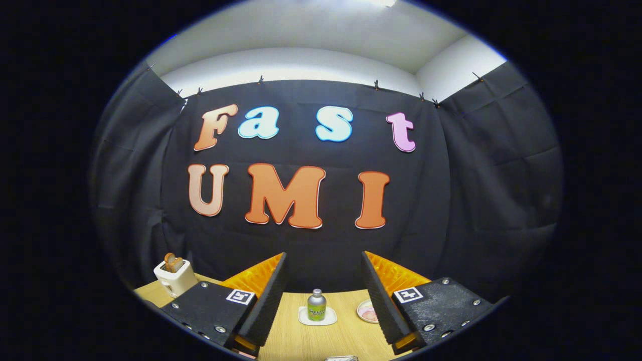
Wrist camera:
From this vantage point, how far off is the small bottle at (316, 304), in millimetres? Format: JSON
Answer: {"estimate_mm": 356}
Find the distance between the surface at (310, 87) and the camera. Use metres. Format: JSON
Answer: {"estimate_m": 0.777}
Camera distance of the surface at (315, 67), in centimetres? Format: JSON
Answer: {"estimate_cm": 87.3}
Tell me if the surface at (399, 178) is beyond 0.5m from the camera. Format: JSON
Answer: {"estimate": true}
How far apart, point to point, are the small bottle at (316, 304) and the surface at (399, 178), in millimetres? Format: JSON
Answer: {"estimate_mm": 698}
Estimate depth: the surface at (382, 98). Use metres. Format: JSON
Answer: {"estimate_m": 0.803}
